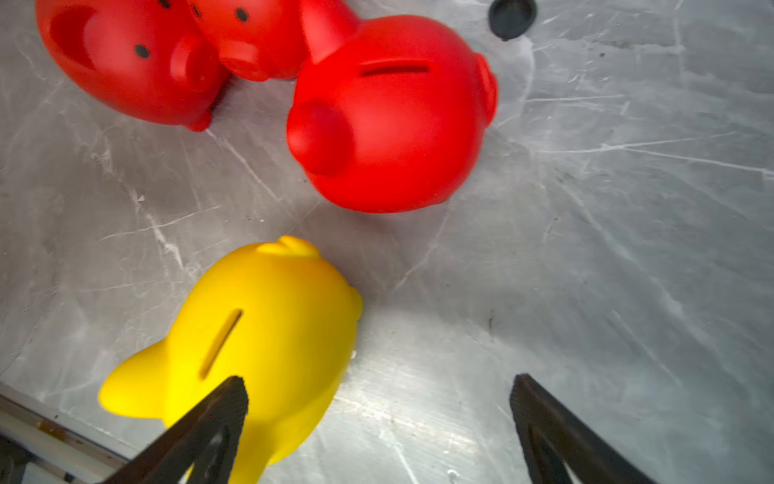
need to line the fingers up with the yellow piggy bank @ (264, 325), which way, left or right?
left
vertical distance from gripper axis to the glossy red plastic piggy bank @ (254, 29) (end-effector frame), in cm?
up: 12.2 cm
How far is it, along the gripper's heading, from the fingertips to the yellow piggy bank @ (264, 325), in cm?
3.1 cm
How much lateral travel brings the tool tip in line with the glossy red plastic piggy bank @ (254, 29), in cm?
left: 8.4 cm
